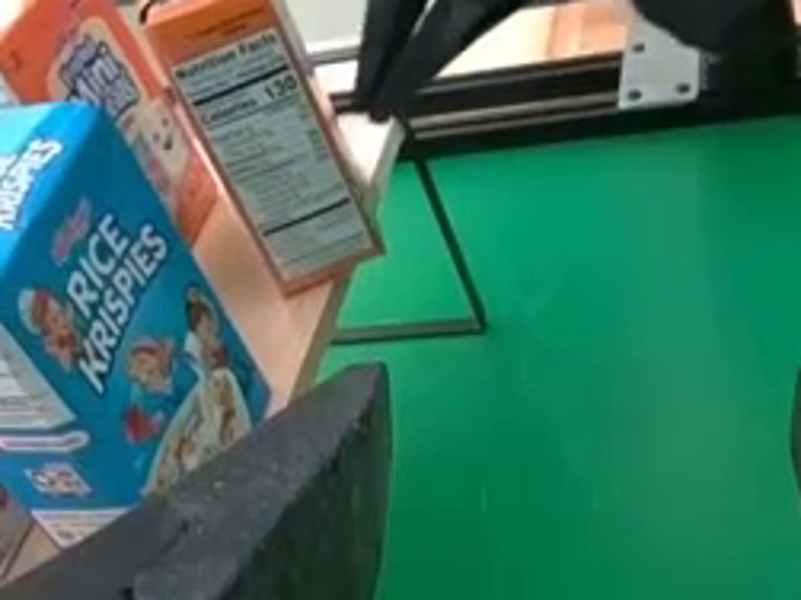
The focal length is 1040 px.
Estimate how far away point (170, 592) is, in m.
0.06
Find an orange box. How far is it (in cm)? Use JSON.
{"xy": [212, 14], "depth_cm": 32.2}
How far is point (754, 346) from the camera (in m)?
0.51
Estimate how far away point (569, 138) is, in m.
0.67
